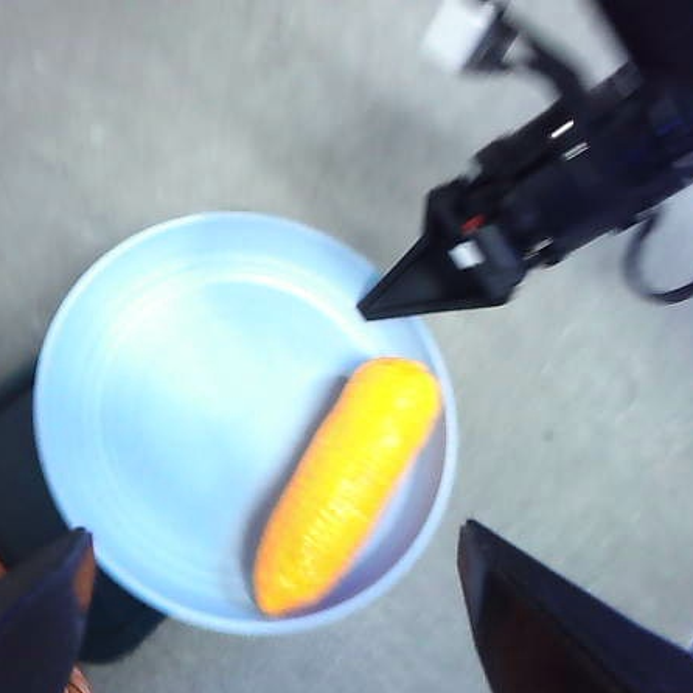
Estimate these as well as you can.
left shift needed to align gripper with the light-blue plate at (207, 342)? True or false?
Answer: true
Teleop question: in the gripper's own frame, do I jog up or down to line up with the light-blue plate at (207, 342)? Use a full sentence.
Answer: To aim directly at the light-blue plate at (207, 342), the end effector must shift, in its own frame, down.
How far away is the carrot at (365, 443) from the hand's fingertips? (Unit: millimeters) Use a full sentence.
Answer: The distance separating the carrot at (365, 443) from the fingertips is 237 mm.
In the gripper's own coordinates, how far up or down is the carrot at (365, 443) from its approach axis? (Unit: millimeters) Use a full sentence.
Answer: For the arm to point straight at the carrot at (365, 443), its up/down shift in gripper coordinates is 87 mm down.
